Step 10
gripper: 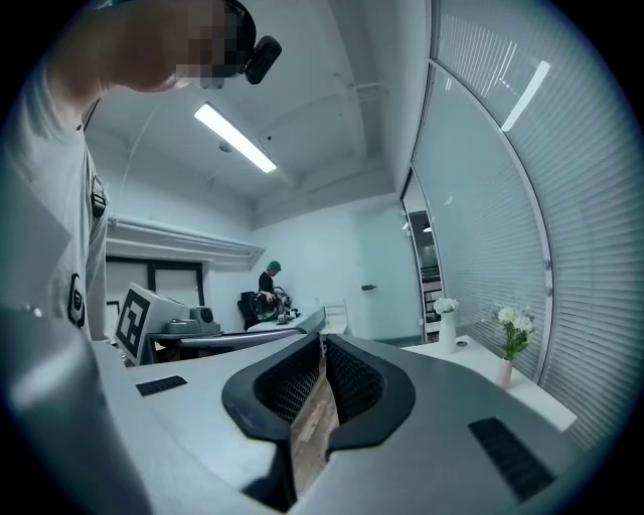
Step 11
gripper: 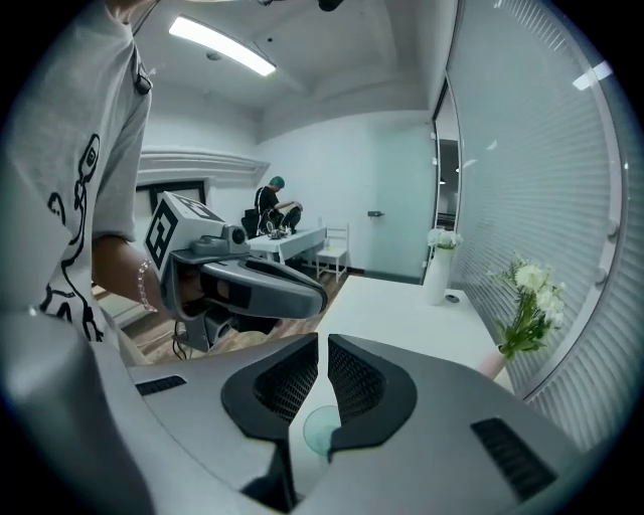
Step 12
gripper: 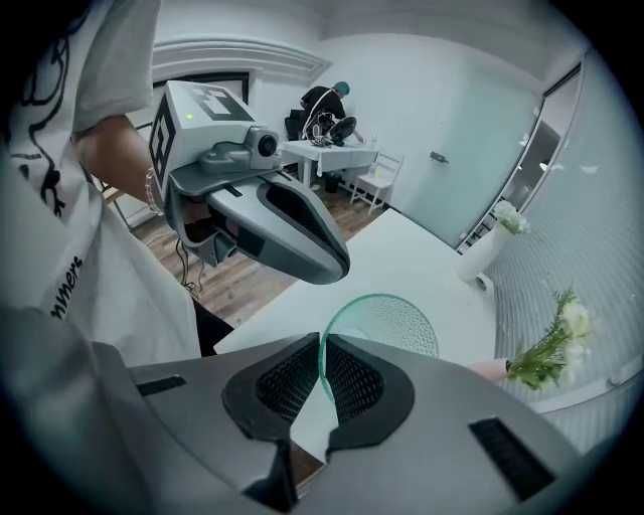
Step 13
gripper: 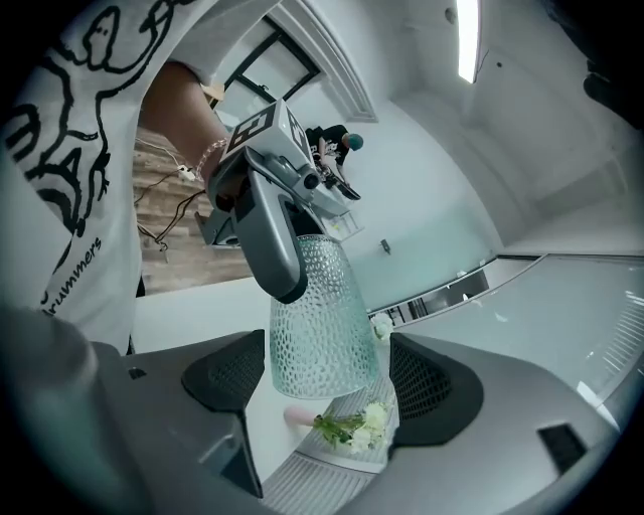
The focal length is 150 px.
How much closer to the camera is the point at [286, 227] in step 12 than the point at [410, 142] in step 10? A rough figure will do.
4ft.
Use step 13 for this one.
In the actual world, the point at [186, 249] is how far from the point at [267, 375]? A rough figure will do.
Approximately 4ft.
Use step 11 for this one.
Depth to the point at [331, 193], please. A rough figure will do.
Approximately 7ft.
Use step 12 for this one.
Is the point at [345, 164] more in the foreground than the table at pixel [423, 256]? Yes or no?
No.
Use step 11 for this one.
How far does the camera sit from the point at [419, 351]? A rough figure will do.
Approximately 1ft.
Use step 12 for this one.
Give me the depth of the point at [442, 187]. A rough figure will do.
Approximately 5ft.
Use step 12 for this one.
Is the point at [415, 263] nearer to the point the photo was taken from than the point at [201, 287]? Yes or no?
Yes.
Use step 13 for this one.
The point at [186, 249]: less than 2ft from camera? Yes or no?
No.
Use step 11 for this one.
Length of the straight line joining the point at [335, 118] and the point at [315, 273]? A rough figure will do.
Approximately 8ft.
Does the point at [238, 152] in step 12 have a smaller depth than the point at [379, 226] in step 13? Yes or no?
Yes.
